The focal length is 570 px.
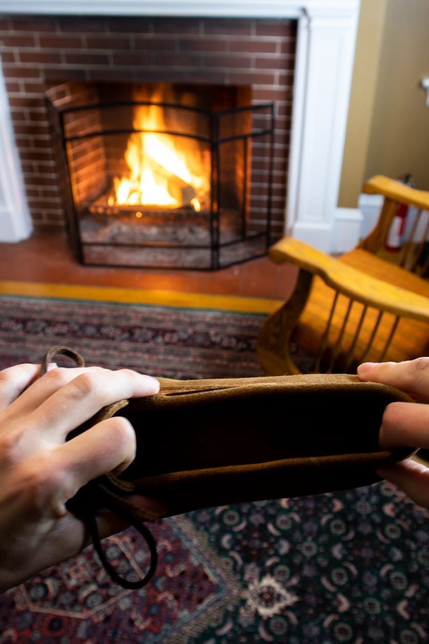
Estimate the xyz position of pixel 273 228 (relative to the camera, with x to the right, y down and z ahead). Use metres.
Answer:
(0.31, -0.48, 2.94)

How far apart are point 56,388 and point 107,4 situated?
239 centimetres

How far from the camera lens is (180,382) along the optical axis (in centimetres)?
60

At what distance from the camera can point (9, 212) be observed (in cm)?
296

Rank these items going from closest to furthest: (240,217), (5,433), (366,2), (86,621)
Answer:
(5,433) → (86,621) → (366,2) → (240,217)

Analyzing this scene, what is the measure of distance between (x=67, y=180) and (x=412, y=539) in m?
2.05

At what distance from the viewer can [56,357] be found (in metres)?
2.20

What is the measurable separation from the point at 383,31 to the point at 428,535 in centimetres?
216

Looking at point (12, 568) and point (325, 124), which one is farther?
point (325, 124)

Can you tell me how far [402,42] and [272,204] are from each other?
36.0 inches

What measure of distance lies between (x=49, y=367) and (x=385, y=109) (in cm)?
260

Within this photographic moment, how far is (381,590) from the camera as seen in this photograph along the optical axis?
136cm

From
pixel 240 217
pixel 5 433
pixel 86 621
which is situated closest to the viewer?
pixel 5 433

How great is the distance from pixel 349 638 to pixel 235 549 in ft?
1.11

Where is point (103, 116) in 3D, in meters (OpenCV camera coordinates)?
(-0.59, -1.10, 3.07)

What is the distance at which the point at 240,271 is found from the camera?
2766 mm

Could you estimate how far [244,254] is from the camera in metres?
2.89

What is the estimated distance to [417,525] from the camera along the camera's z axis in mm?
1507

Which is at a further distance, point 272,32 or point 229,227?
point 229,227

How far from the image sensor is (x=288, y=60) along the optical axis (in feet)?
8.24

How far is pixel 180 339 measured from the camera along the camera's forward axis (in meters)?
2.26

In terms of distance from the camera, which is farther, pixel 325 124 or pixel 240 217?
pixel 240 217

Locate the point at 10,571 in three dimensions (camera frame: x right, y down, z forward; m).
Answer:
(-0.19, 0.23, 0.53)
